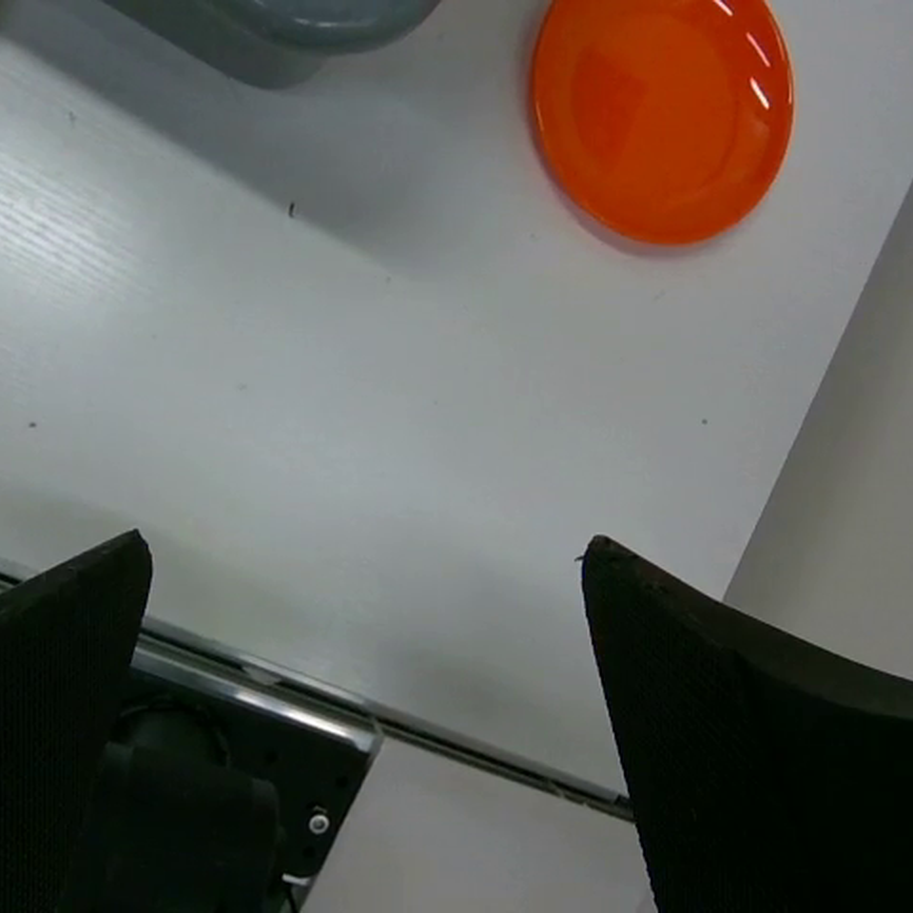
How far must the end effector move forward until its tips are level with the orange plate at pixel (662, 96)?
0.31 m.

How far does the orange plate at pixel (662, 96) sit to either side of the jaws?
Probably 0.15 m right.

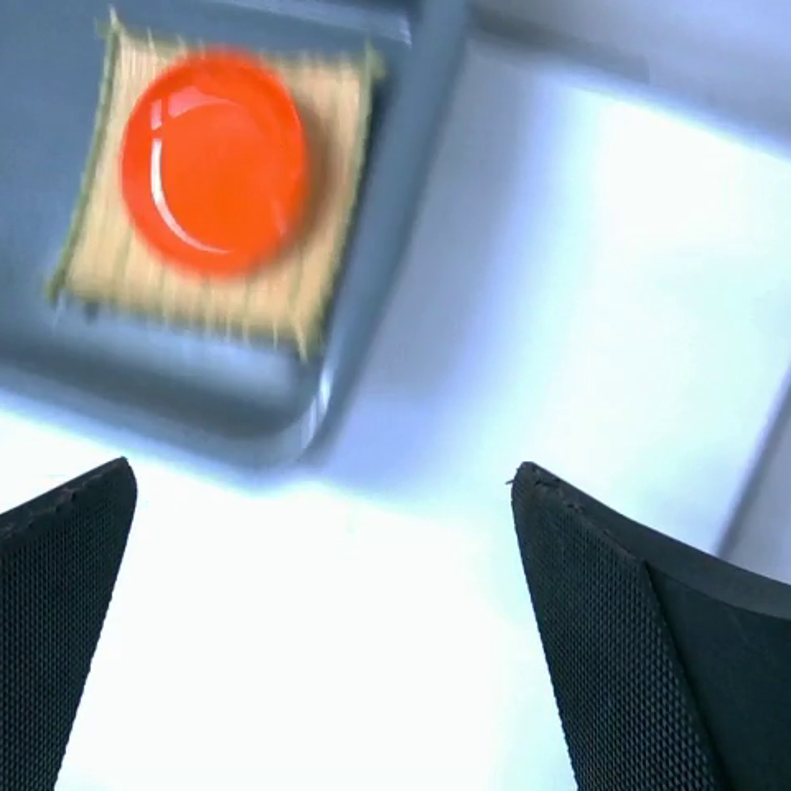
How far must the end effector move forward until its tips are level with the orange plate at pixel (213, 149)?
0.34 m.

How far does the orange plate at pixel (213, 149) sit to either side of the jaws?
Probably 0.09 m left.

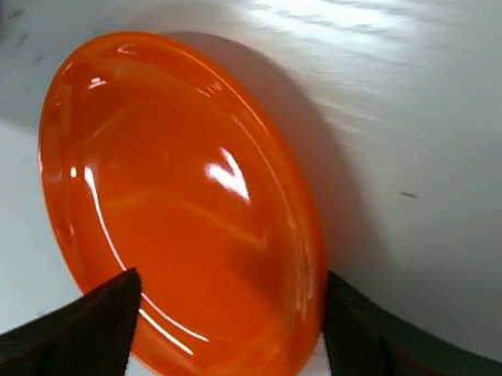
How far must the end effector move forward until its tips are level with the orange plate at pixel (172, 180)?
0.03 m.

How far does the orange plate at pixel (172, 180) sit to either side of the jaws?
Probably 0.02 m left.

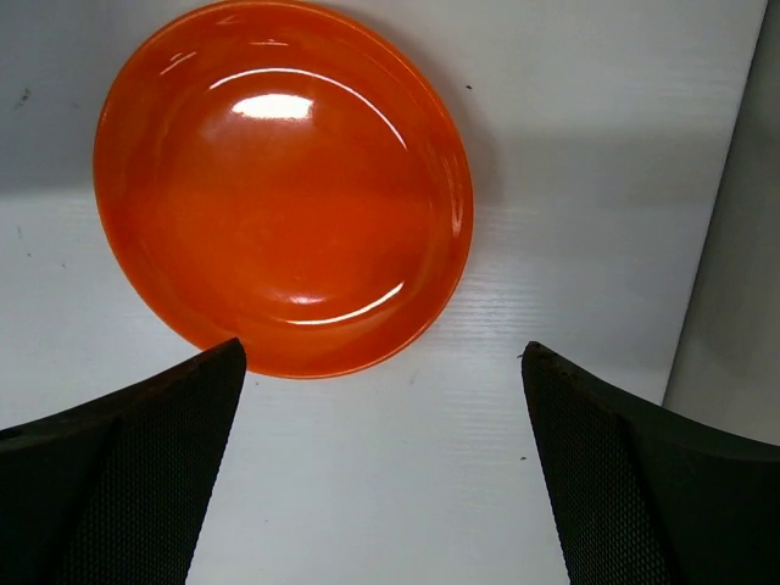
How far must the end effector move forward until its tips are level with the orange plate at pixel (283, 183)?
0.08 m.

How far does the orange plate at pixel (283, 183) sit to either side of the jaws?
Probably 0.04 m left.

